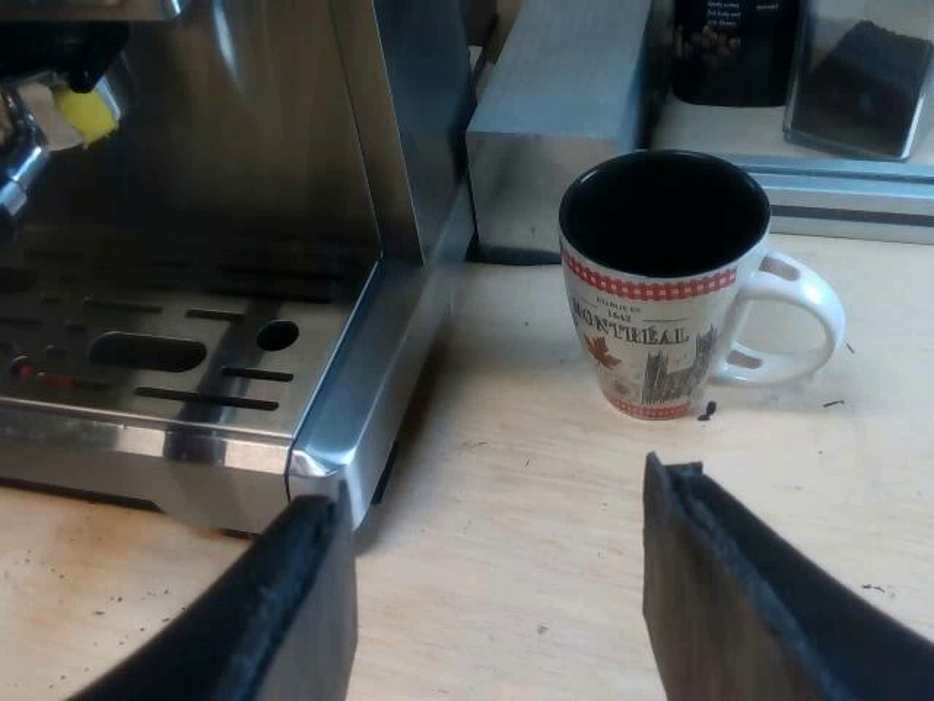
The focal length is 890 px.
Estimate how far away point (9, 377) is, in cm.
40.0
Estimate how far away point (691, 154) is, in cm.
37.8
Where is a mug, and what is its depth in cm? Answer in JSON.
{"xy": [664, 285], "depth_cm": 33.4}
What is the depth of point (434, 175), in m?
0.43
